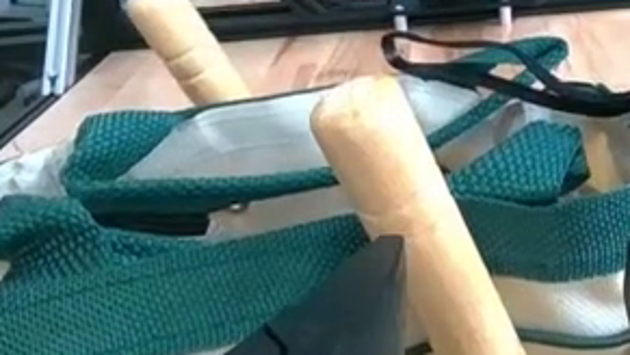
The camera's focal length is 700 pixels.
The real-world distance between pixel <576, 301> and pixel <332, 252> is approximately 49 millimeters.
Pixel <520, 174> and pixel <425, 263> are 32 millimeters apart.
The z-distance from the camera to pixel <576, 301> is 132 millimeters.
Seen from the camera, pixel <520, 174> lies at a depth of 132 millimeters.
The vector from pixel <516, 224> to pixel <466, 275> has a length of 20 millimeters.
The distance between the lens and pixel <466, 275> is 116 millimeters.
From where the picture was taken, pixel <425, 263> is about 114 millimeters away.
